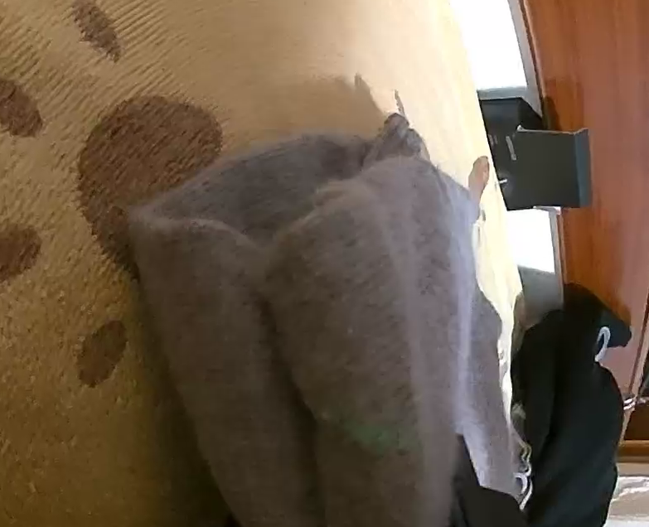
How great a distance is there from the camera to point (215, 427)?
0.272 feet

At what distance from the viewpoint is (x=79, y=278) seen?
0.082 meters

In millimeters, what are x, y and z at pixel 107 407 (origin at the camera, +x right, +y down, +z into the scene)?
(-41, 25, 85)

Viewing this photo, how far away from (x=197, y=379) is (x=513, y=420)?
0.482 metres

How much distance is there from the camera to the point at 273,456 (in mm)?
82

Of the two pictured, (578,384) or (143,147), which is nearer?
(143,147)

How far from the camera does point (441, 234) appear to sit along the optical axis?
0.129 m

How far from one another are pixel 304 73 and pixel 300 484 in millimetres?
119

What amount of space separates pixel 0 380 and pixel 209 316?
37 mm

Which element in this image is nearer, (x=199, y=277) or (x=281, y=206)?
(x=199, y=277)

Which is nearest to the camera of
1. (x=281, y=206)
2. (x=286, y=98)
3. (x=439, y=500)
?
(x=439, y=500)

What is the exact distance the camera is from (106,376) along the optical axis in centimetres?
8.6

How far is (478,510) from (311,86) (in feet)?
0.420

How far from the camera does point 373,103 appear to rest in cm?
19.6

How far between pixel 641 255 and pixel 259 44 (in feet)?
1.521

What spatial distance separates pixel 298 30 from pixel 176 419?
0.118 m

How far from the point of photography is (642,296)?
49.0 centimetres

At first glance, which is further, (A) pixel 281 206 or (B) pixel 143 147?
(A) pixel 281 206

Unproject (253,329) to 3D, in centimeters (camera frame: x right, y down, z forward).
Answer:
(-1.2, 1.1, 8.6)

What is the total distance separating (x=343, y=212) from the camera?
0.093m

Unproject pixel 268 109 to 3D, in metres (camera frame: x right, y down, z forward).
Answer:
(-0.016, -0.042, 0.134)

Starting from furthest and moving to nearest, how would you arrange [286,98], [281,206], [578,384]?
[578,384]
[286,98]
[281,206]

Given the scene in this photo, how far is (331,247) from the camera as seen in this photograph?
3.44 inches
